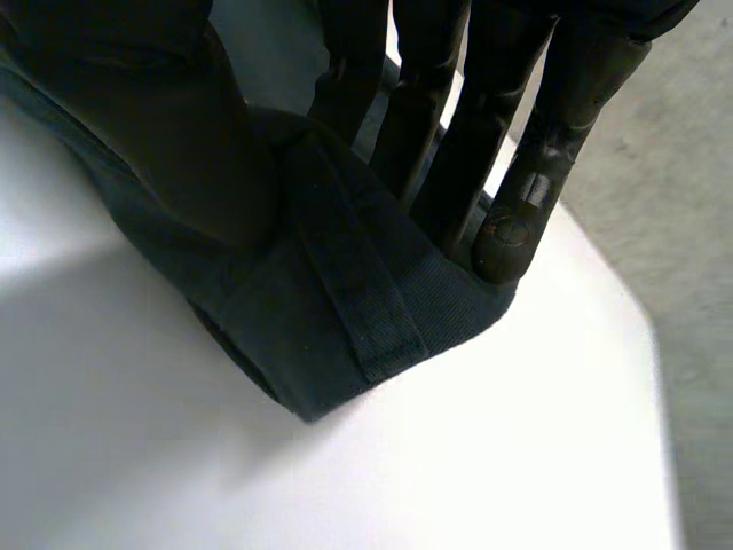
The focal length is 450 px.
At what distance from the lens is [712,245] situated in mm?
607

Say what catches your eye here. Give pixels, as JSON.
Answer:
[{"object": "stitched band", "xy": [354, 298]}]

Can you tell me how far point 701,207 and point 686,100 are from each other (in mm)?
143

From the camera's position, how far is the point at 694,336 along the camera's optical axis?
2.165ft

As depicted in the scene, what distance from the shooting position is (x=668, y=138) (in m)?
0.59

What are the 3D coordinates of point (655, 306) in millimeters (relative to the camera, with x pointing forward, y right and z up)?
(670, 439, -53)

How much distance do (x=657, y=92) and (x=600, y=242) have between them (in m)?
0.21

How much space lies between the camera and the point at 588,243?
662 mm

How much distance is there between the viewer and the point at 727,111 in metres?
0.55

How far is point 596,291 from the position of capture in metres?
0.60

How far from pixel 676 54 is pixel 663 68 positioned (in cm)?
1.8

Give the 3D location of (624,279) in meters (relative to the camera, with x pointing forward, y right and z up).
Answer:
(0.676, 0.395, -0.012)

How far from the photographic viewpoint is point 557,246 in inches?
23.25

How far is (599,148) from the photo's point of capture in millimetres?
628

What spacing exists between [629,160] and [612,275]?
165 millimetres
